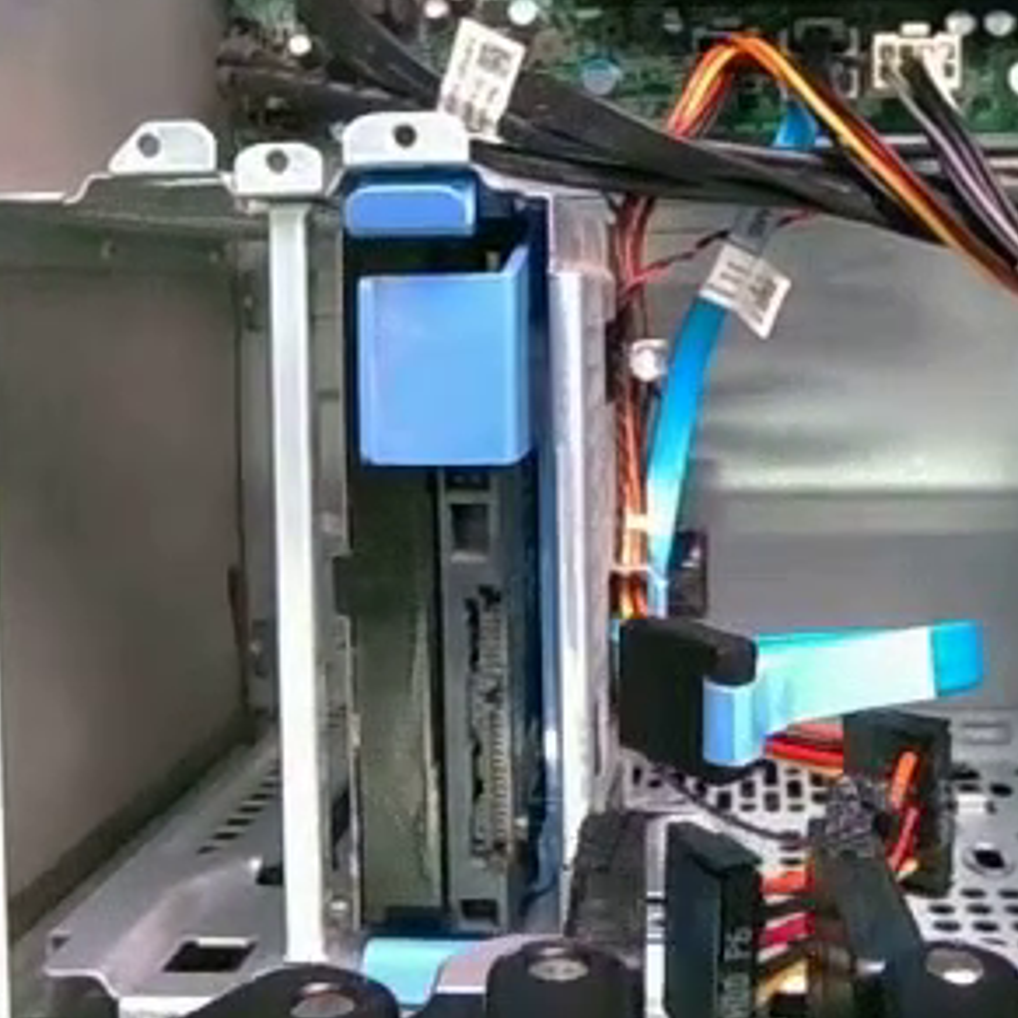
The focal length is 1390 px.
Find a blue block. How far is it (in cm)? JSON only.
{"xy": [442, 362], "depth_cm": 18.9}
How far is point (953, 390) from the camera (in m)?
0.340
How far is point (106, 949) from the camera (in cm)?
20.2
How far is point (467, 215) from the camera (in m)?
0.187
